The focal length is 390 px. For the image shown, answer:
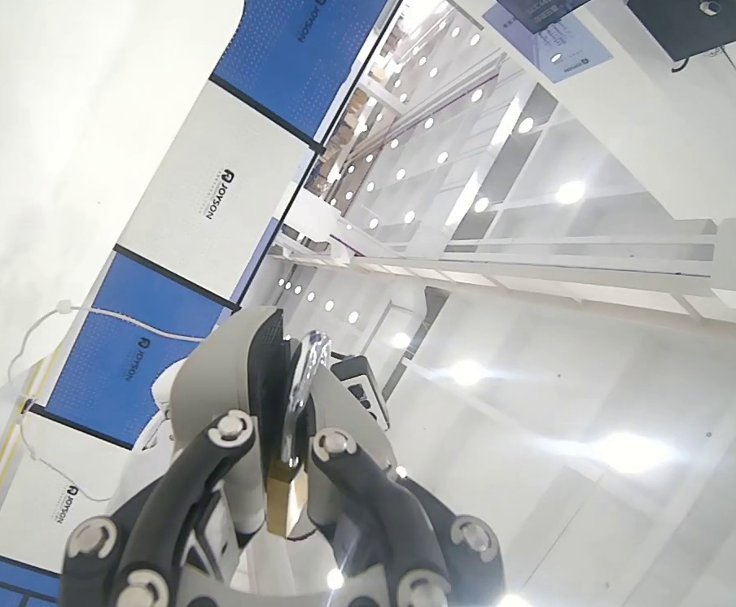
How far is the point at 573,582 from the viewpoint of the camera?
4051 mm

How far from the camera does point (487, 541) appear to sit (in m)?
0.074

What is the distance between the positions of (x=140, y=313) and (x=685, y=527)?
5.428m

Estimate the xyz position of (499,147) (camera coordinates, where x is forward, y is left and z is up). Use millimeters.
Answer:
(6160, -1840, 2202)

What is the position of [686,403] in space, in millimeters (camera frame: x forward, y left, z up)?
(4352, -3262, -1027)

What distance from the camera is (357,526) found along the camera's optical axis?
0.256 feet

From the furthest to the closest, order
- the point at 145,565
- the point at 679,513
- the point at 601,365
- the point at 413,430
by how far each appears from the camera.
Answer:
the point at 413,430 → the point at 601,365 → the point at 679,513 → the point at 145,565

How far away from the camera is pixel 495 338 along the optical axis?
5.577 m

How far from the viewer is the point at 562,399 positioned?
15.729 ft

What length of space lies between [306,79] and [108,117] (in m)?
2.973

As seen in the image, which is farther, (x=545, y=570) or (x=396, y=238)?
(x=396, y=238)

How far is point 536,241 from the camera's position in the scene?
535.7 centimetres

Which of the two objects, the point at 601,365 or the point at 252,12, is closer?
the point at 252,12

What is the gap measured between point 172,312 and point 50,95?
2928 mm

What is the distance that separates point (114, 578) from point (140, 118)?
0.452 meters

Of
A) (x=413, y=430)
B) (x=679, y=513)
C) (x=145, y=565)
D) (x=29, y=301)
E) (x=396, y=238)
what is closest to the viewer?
(x=145, y=565)

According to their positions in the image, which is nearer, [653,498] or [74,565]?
[74,565]

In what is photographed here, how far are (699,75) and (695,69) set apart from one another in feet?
0.180

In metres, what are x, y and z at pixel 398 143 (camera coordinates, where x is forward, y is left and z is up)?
(7.699, -0.534, 2.933)

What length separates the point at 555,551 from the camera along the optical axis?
13.987 ft

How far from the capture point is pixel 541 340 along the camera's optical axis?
17.112 feet

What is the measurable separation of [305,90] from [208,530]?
327.0 cm

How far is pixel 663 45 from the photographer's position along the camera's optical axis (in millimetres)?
2868
